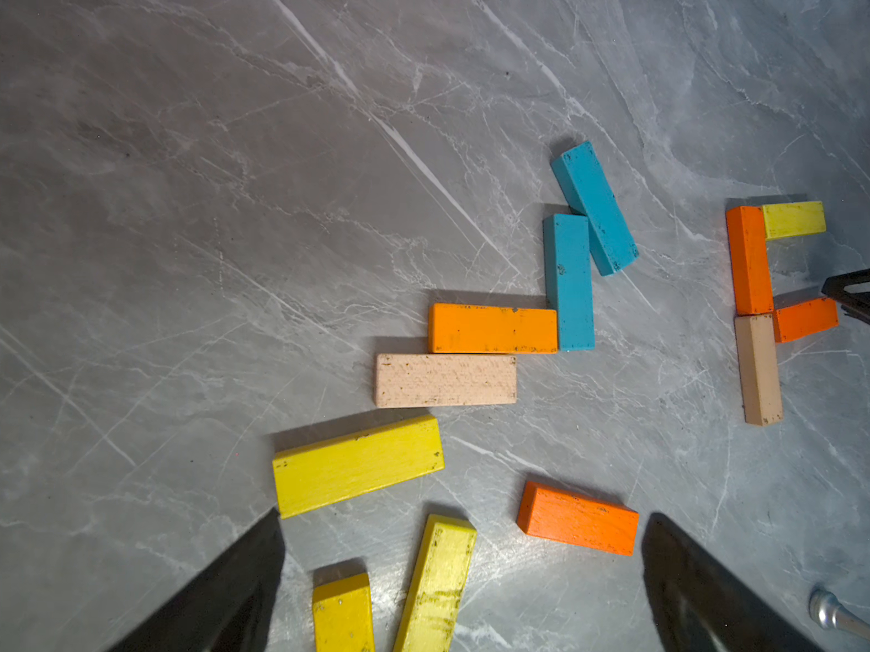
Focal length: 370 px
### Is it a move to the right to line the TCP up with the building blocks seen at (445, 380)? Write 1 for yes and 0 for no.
0

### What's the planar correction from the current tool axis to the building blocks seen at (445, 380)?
0.013 metres left, 0.040 metres down

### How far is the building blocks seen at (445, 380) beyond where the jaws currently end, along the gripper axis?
0.122 metres

